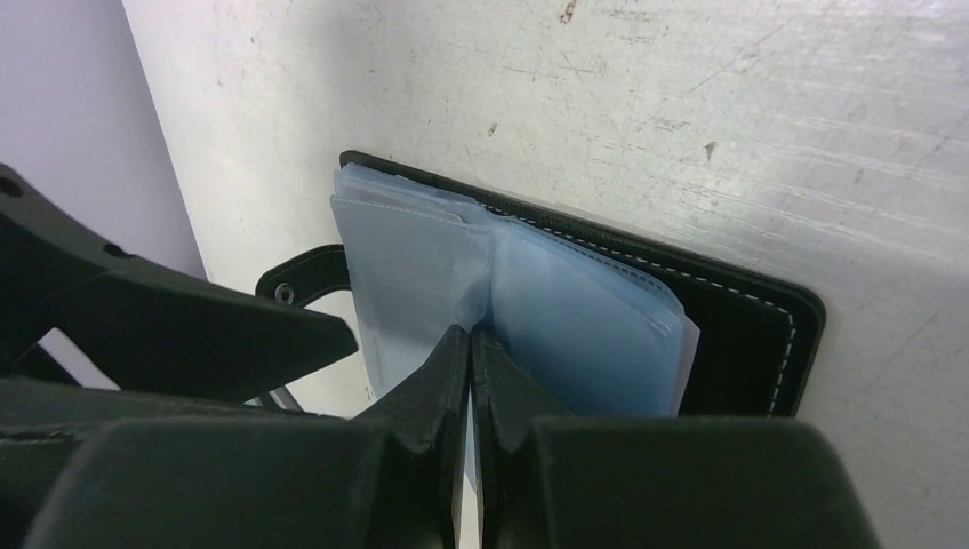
Does the claw lie to the right of the card holder at (744, 307) here?
Options: Yes | No
-> No
Can you tell me if the single sleeve leaf at (471, 300) is right or left of the card holder at (744, 307) in this shot?
Options: left | right
-> left
Along the camera's depth axis, is the single sleeve leaf at (471, 300) farther or closer than the card holder at (744, 307)?
Options: farther | closer
-> farther
